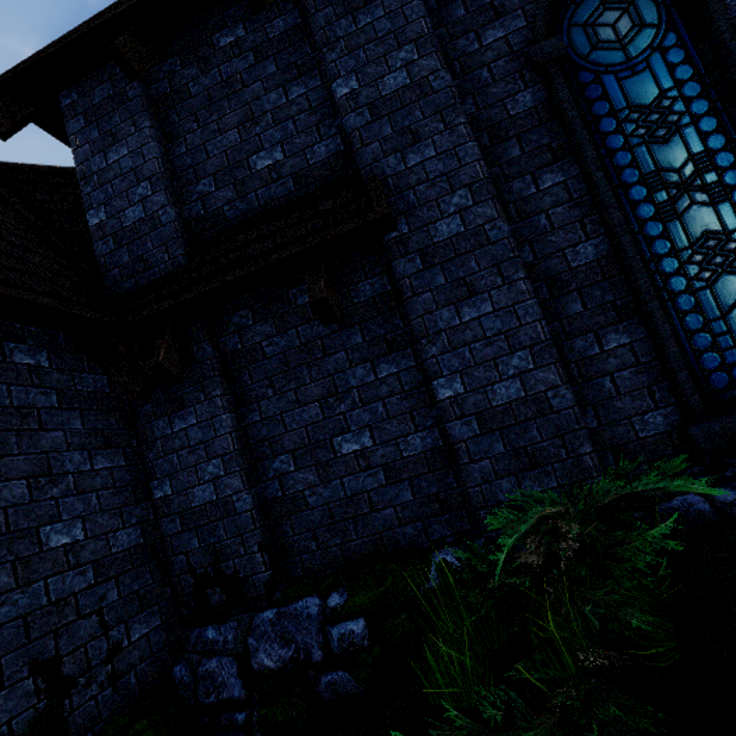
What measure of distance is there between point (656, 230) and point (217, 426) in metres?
4.19

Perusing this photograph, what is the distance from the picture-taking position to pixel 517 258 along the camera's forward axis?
374cm

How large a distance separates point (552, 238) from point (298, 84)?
298 cm

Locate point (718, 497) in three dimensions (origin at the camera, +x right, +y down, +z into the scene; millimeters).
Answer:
(2456, 911, 3032)

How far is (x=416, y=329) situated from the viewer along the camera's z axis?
12.7 feet

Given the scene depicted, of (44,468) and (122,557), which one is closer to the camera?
(44,468)

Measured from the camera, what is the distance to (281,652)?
3437mm

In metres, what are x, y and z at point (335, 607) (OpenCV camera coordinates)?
(-0.26, 1.94, 3.52)

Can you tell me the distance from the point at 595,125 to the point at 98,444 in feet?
17.2

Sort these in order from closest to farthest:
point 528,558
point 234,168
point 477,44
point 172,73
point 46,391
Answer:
point 528,558
point 46,391
point 477,44
point 234,168
point 172,73

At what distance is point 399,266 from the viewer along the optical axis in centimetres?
396

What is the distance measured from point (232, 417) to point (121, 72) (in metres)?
3.92

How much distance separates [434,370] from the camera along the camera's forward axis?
12.4ft

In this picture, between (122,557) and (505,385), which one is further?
(122,557)

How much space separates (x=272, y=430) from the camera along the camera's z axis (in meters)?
4.29

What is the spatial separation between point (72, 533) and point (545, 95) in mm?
5440

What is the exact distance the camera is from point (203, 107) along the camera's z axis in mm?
4935

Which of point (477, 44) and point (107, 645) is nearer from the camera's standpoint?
point (107, 645)

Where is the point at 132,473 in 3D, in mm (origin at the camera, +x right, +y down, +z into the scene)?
(-2289, 1041, 4373)

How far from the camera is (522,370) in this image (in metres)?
3.60

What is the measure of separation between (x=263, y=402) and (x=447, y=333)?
1.88 metres

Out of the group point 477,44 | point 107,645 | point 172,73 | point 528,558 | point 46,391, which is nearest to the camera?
point 528,558

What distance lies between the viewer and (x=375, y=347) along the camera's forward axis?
4.15m
